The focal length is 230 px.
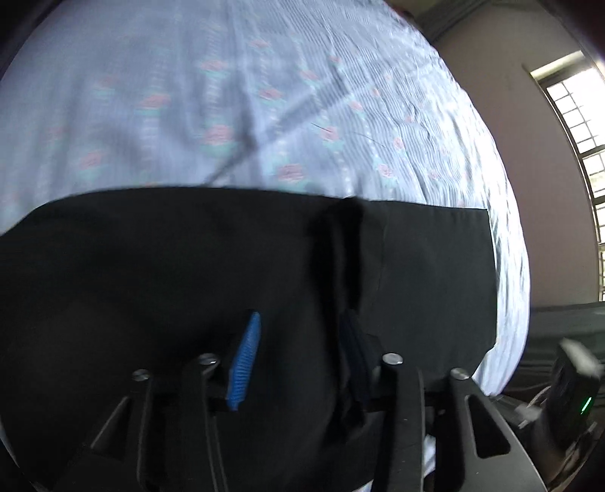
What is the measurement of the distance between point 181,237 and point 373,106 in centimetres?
25.0

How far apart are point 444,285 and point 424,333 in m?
0.062

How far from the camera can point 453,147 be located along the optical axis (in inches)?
11.78

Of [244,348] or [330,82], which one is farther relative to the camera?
[330,82]

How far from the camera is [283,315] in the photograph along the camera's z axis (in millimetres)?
142

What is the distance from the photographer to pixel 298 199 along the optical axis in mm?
161

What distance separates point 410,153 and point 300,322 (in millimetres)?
228

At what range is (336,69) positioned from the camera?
0.217 meters

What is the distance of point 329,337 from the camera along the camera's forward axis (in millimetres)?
150

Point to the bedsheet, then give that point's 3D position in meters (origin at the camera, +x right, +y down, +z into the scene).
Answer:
[264, 94], at (-0.032, -0.143, 0.170)

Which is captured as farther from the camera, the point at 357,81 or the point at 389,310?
the point at 357,81

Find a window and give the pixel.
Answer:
(582,151)

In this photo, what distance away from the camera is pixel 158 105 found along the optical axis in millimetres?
131

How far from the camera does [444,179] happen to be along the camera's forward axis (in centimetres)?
26.0

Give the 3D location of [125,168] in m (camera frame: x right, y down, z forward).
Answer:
(-0.121, -0.060, 0.119)

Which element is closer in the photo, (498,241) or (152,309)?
(152,309)

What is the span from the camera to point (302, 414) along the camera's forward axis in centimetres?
13.1

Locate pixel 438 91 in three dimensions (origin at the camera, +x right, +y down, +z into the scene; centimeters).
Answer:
(30.5, -36.4, 34.9)
